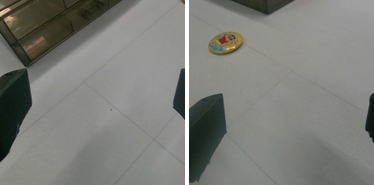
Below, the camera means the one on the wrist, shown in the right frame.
Along the viewing direction, how far away is the surface at (197, 23)? [centimeters] Format: JSON
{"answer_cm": 25.6}

I'd like to know which is nearer the camera: the surface at (361, 177) or the round yellow badge at (225, 42). Format: JSON
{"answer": "surface at (361, 177)"}

Distance of the surface at (286, 61) from the lens? [centimeters] Format: JSON
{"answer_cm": 19.4}

Please determine whether the surface at (271, 87) is closer to the camera than the surface at (367, 33). Format: JSON
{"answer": true}

The surface at (341, 128) vs the surface at (264, 90), which is nearer the lens? Format: JSON
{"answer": "surface at (341, 128)"}

Not the pixel distance, the real one: how far is the round yellow badge at (225, 42) from the surface at (197, 23)? [centimeters] Format: JSON
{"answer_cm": 8.8}

